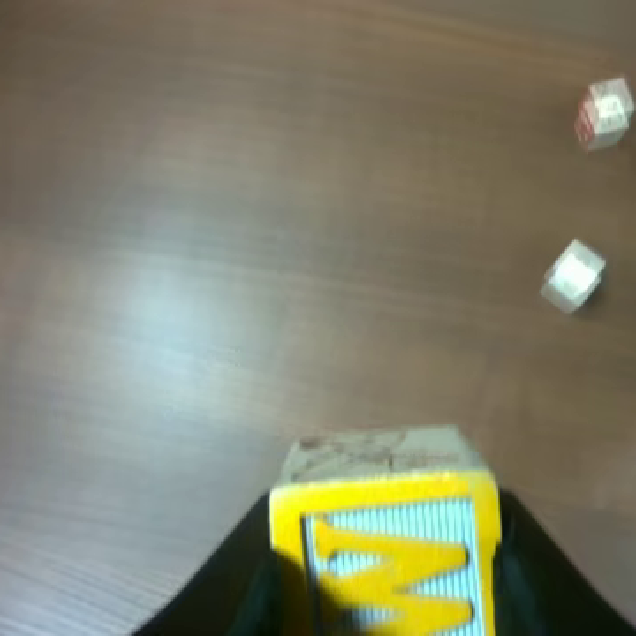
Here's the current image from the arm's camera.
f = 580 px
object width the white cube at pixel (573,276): 3.4 cm
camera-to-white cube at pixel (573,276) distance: 42.8 cm
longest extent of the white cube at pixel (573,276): 4.9 cm
